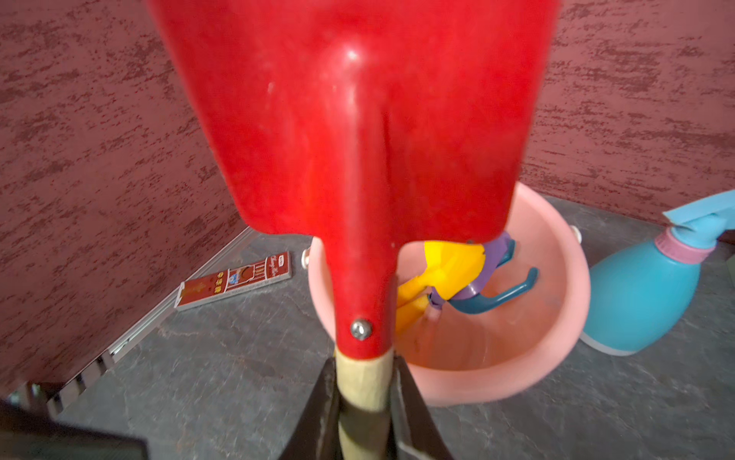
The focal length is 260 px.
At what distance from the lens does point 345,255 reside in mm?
64

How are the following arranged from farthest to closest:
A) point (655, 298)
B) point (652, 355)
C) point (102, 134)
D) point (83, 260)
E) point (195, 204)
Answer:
point (195, 204), point (83, 260), point (102, 134), point (652, 355), point (655, 298)

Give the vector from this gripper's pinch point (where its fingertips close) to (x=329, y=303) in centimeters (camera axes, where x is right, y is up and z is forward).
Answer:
(-2.6, -0.4, 9.9)

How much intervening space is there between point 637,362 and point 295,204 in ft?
1.403

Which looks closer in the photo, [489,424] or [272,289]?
[489,424]

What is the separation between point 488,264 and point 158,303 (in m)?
0.563

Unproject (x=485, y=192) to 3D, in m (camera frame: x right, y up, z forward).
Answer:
(0.030, 0.007, 0.063)

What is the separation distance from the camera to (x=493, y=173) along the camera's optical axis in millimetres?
61

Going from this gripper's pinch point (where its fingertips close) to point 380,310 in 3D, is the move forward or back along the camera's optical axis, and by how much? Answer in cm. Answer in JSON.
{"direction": "back", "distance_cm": 2.8}

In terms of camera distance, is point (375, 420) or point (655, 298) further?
point (655, 298)

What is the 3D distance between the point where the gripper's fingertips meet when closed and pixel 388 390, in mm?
24

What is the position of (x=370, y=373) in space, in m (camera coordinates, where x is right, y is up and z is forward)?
(0.002, -0.038, 0.070)

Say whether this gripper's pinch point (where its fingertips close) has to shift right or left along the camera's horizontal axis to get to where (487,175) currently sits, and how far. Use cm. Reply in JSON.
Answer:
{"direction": "right", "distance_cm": 2.9}

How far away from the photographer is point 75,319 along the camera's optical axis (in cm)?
41.2

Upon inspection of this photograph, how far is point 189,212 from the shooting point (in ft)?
1.633

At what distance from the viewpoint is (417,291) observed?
29.9cm

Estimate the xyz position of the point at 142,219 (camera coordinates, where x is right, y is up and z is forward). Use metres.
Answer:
(-0.377, 0.009, 0.440)

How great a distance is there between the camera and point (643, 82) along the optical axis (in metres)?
0.336

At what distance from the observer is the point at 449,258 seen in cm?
26.4

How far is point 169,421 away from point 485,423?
1.252ft

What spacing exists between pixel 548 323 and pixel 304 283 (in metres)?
0.341

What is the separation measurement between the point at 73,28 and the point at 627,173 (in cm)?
80.0

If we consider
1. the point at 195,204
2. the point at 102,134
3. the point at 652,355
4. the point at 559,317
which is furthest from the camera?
the point at 195,204

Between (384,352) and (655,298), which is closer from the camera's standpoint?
(384,352)

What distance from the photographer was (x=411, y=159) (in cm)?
6.0

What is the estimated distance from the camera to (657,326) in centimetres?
25.4

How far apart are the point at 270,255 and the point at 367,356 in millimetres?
448
